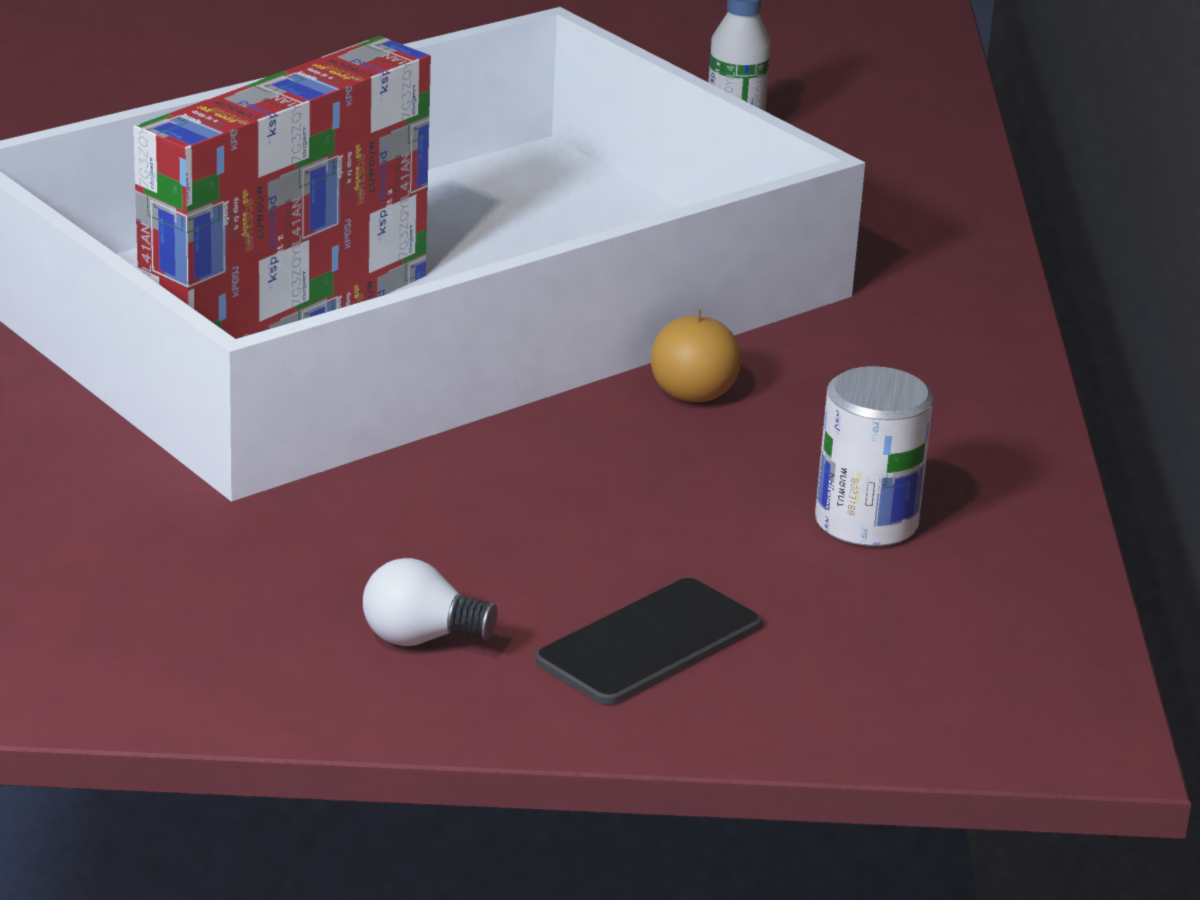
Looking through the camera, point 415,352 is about 2.2 m away.
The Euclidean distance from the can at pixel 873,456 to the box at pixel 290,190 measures 0.5 m.
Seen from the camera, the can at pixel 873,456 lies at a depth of 2.1 m.
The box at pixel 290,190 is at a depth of 2.3 m.
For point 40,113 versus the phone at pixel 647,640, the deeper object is point 40,113.
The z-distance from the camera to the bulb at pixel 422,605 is 2.0 m.
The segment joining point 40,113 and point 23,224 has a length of 0.5 m.
